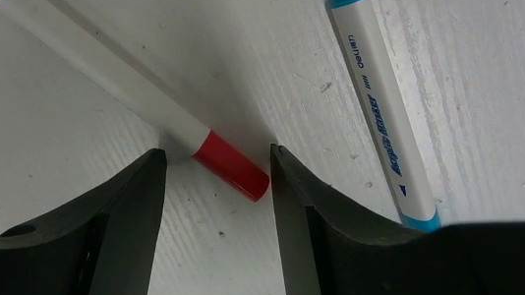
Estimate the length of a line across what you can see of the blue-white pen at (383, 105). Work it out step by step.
True span: about 1.4 cm
Edge pixels: (364, 113), (402, 99)
Apparent span = sqrt((402 - 364)^2 + (113 - 99)^2) = 40 px
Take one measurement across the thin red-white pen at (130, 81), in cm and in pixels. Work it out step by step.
True span: about 1.5 cm
Edge pixels: (117, 99), (141, 66)
Apparent span = sqrt((141 - 117)^2 + (99 - 66)^2) = 41 px
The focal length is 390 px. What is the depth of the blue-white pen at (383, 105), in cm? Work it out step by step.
Distance = focal length * true span / apparent span = 390 * 1.4 / 40 = 13.7 cm
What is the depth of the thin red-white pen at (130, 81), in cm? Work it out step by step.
Distance = focal length * true span / apparent span = 390 * 1.5 / 41 = 14.3 cm
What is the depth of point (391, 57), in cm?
14.0
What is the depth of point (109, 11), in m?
0.140
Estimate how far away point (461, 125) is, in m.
0.145
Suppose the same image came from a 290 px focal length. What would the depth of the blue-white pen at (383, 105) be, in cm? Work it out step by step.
Distance = focal length * true span / apparent span = 290 * 1.4 / 40 = 10.2 cm
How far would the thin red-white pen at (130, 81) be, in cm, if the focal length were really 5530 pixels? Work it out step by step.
Distance = focal length * true span / apparent span = 5530 * 1.5 / 41 = 202.3 cm
